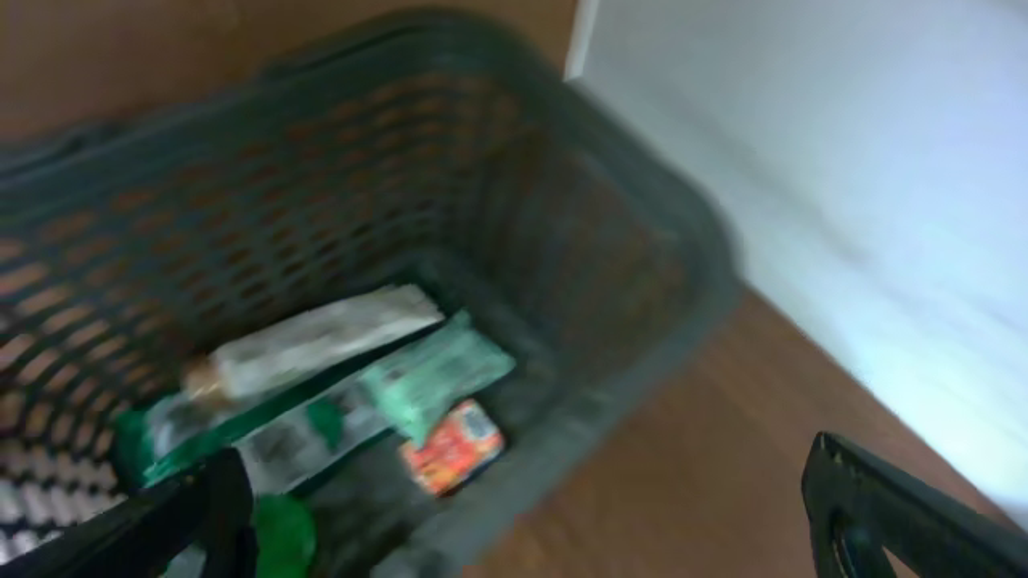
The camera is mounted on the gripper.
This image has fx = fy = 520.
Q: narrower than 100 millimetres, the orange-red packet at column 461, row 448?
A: yes
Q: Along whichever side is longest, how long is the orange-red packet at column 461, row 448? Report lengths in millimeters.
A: 77 millimetres
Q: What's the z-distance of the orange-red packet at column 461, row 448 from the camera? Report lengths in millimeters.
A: 453 millimetres
